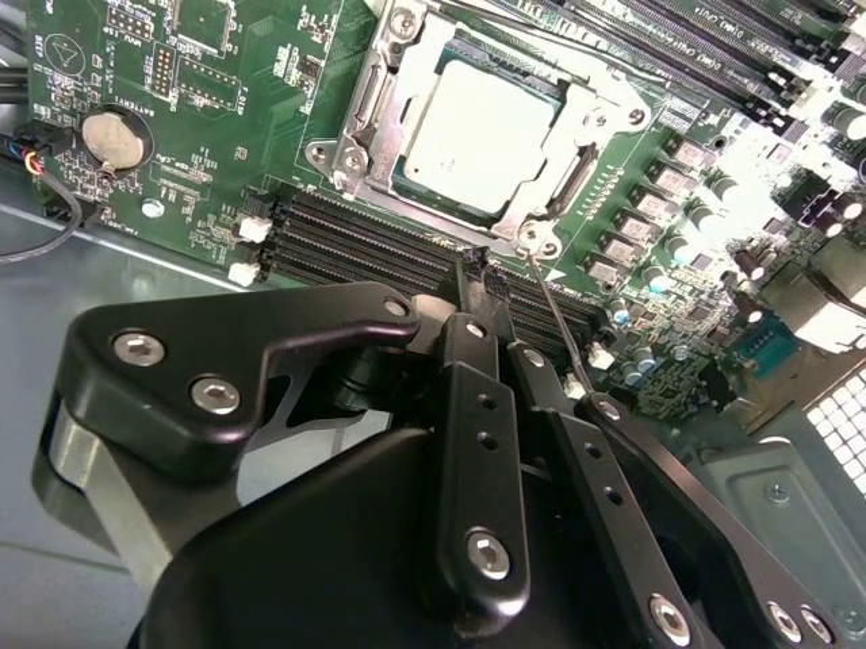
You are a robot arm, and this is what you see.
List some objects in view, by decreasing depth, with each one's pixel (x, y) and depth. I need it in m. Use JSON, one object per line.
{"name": "black memory slot", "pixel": [320, 242], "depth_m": 0.207}
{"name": "black cable connector", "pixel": [56, 207], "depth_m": 0.196}
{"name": "green motherboard", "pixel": [232, 96], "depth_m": 0.178}
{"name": "black cable connector", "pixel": [48, 139], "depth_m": 0.177}
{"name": "metal CPU socket bracket", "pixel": [399, 75], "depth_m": 0.166}

